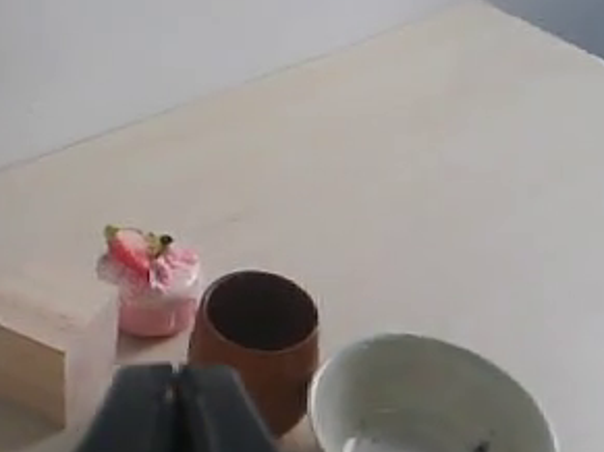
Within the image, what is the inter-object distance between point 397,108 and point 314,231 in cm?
19.8

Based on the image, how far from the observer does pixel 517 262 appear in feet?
2.473

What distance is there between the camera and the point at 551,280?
742mm

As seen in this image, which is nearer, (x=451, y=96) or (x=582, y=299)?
(x=582, y=299)

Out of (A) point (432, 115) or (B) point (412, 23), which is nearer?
(A) point (432, 115)

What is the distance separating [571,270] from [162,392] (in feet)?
2.232

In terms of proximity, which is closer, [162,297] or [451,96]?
[162,297]

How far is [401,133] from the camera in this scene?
34.26 inches

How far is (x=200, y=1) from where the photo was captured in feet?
2.637

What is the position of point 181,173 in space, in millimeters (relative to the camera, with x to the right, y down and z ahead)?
(-93, -41, 783)

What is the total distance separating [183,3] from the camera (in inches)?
31.19

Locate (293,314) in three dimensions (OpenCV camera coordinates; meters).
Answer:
(-0.005, 0.050, 0.586)

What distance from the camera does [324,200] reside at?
2.557 feet

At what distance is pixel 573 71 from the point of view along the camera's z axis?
993 millimetres

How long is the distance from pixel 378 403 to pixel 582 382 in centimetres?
14.5

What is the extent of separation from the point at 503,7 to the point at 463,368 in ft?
2.091

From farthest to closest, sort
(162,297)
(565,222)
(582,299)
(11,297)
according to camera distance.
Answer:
(565,222) → (582,299) → (162,297) → (11,297)

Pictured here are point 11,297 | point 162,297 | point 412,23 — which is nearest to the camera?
point 11,297

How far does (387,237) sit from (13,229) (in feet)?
0.882

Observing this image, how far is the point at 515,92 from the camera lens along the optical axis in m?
0.948

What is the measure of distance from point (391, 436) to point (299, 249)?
0.173 meters

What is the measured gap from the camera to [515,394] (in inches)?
23.02

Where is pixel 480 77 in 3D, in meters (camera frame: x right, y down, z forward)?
(0.162, -0.137, 0.961)
